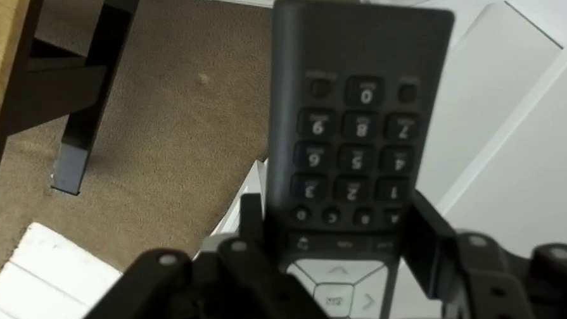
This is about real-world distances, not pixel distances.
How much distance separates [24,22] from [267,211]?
1.716 ft

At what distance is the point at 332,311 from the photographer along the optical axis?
0.154 m

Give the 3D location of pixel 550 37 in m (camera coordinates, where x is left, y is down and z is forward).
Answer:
(-0.430, -0.199, 0.790)

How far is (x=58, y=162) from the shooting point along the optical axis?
114.7cm

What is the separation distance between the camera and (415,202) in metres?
0.153

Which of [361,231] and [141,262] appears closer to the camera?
[141,262]

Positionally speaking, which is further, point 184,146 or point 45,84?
point 184,146

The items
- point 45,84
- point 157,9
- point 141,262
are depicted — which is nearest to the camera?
point 141,262

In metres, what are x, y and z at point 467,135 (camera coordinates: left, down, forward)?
(-0.309, -0.040, 0.812)

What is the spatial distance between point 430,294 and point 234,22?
1.199 meters

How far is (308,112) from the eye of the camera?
0.434 feet

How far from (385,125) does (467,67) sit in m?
0.719

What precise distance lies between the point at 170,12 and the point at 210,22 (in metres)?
0.111

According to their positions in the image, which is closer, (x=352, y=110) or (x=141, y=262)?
(x=141, y=262)

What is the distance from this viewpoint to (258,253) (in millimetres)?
121

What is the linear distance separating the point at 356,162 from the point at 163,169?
1.240m

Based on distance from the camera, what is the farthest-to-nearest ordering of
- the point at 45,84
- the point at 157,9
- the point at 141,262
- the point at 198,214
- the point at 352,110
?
the point at 198,214, the point at 157,9, the point at 45,84, the point at 352,110, the point at 141,262

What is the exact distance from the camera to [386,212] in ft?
0.483

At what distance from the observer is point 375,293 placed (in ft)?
0.506

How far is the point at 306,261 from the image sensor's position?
0.148 m

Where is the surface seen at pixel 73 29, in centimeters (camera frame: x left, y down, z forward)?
(55.7, -34.5, 119.0)

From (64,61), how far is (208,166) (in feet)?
1.807

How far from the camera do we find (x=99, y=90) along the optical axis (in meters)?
1.130
